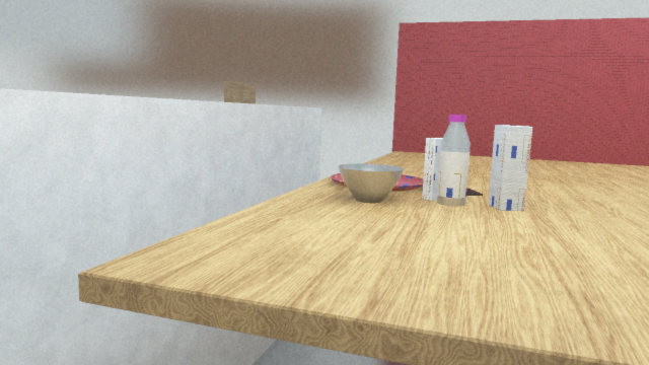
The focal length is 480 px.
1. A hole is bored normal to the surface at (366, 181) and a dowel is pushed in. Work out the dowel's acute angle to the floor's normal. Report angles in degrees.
62
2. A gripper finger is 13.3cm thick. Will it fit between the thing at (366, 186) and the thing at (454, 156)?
no
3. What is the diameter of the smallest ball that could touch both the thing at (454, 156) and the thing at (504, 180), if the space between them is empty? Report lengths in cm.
4.2
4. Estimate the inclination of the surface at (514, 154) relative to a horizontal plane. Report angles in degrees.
90
